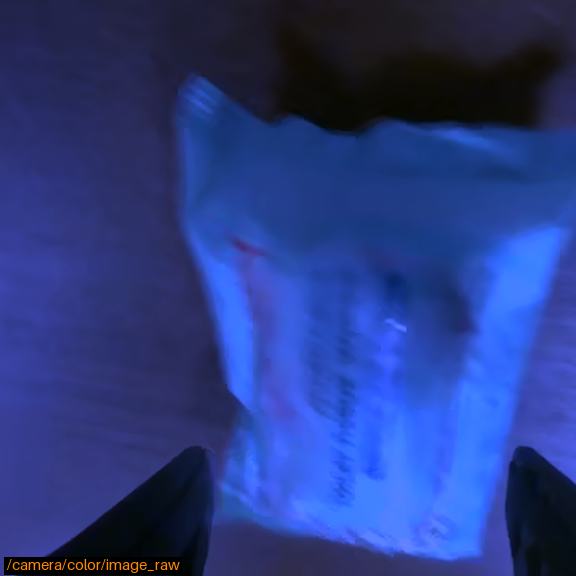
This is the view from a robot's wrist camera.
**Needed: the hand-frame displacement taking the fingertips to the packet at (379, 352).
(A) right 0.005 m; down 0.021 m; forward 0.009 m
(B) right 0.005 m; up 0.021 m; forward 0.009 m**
(B)

